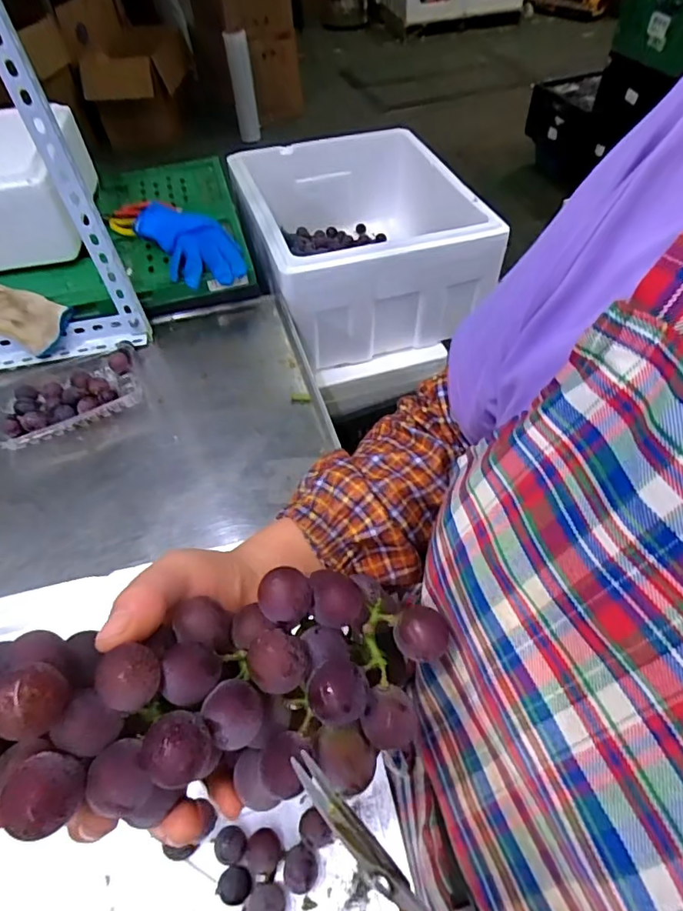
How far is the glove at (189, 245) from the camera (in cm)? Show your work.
Endpoints: (155, 201), (222, 286)
True size ≈ 15.7 cm
Size in the image = √((222 − 155)² + (286 − 201)²) = 108 px
Focal length ≈ 520 px
Depth = focal length × true size / size in the image = 520 × 15.7 / 108 = 75.6 cm
